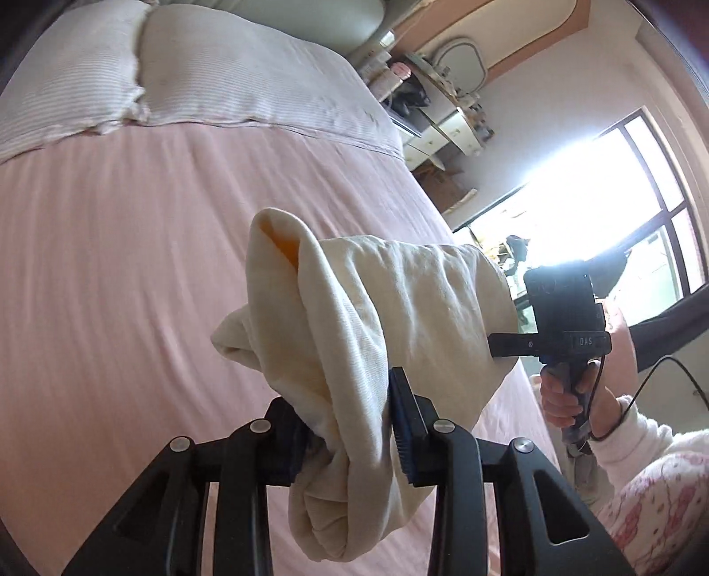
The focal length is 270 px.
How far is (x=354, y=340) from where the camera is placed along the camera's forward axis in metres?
0.083

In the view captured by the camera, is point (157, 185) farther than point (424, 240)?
No

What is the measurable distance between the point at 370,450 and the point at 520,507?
0.049 m

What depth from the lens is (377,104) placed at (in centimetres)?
52.1

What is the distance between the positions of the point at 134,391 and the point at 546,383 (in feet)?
1.056

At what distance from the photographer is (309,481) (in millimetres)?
80

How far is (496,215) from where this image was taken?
1844 mm

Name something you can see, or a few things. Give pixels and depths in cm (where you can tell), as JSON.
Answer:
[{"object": "cluttered dresser", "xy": [443, 120], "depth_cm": 99.1}, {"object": "pink bed sheet", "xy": [111, 288]}, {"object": "bright window", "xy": [621, 200]}, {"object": "folded cream garment", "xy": [377, 319]}]

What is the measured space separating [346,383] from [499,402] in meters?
0.467

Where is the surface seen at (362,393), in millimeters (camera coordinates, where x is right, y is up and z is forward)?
(4, -27, 79)

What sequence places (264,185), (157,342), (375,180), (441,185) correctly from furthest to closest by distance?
(441,185) → (375,180) → (264,185) → (157,342)

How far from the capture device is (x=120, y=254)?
0.438 ft

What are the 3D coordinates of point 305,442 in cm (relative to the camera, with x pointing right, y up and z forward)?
(-1.5, -4.5, 7.9)

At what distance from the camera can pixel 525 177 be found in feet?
4.997

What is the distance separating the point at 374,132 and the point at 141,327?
0.578 meters

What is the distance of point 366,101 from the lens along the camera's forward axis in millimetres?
489

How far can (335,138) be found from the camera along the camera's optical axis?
0.414 m

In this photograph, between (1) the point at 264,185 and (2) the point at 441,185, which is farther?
(2) the point at 441,185
